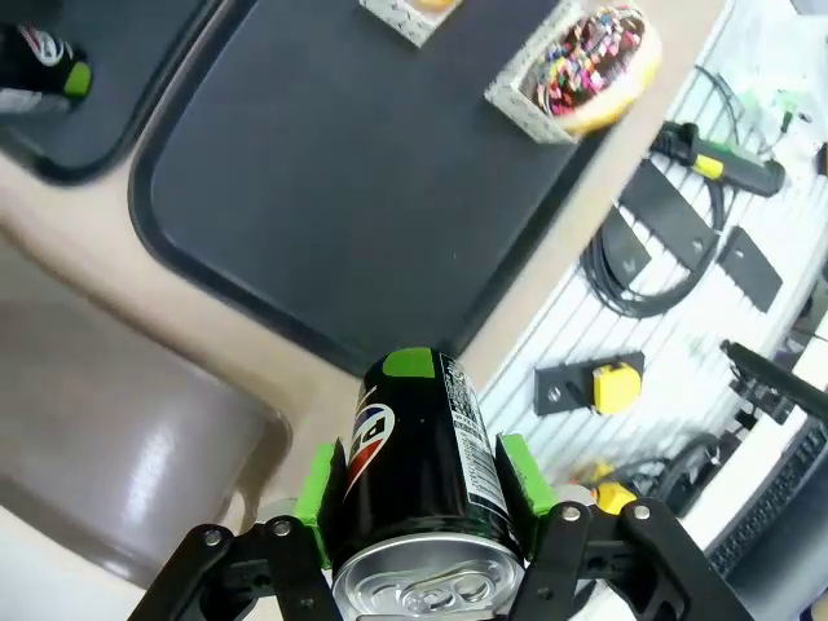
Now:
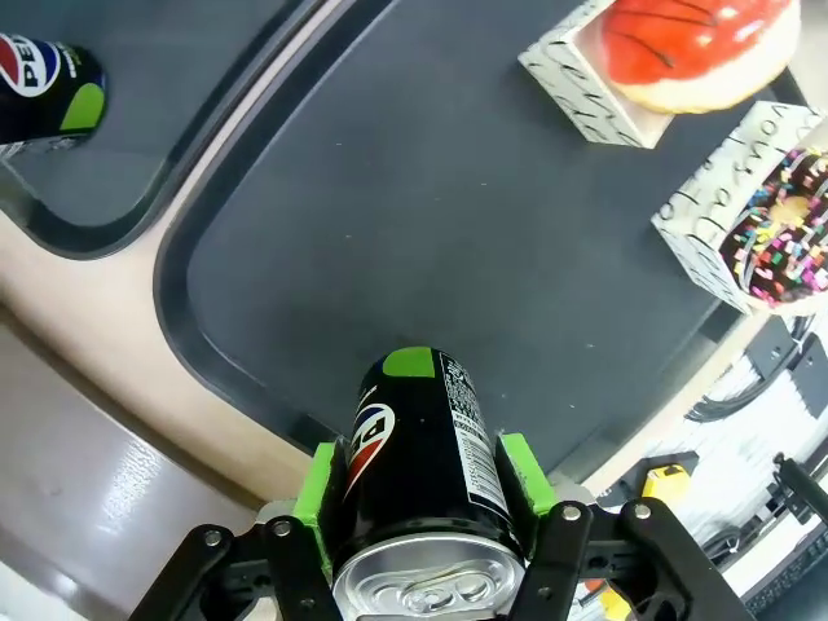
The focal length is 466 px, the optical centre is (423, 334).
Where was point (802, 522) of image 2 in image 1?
[780, 421]
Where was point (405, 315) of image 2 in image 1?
[304, 190]
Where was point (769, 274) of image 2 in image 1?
[558, 92]
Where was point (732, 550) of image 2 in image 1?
[714, 461]
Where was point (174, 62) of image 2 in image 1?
[134, 47]
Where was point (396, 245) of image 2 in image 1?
[290, 139]
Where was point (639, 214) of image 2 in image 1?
[469, 90]
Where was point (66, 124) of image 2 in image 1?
[67, 88]
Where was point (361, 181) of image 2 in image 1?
[261, 100]
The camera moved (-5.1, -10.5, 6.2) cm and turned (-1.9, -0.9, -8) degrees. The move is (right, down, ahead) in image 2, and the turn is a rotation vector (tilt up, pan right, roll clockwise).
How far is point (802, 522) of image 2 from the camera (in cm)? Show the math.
In image 1: (780, 421)
Lens distortion: too large to triangulate
Depth by eye: about 55.5 cm
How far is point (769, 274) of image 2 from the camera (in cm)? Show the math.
In image 1: (558, 92)
Lens distortion: too large to triangulate
Depth by eye: about 16.1 cm
